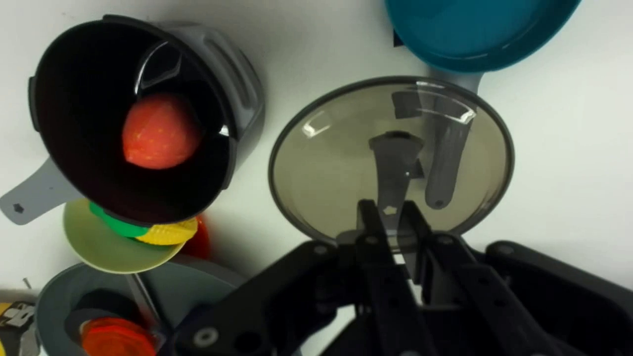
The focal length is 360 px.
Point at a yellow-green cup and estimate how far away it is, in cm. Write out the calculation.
Pixel: (115, 253)
Endpoints: (63, 221), (159, 265)
Span in pixels = sqrt((159 - 63)^2 + (265 - 221)^2) = 106 px
Physical span: about 7.0 cm
Distance = focal length * physical span / span in pixels = 360 * 7.0 / 106 = 23.8 cm
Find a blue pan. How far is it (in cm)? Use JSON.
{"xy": [471, 36], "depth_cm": 23.8}
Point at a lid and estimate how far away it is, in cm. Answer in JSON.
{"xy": [379, 136], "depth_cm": 16.8}
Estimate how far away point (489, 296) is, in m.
0.091
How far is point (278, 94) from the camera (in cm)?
27.1
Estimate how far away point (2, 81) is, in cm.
28.0
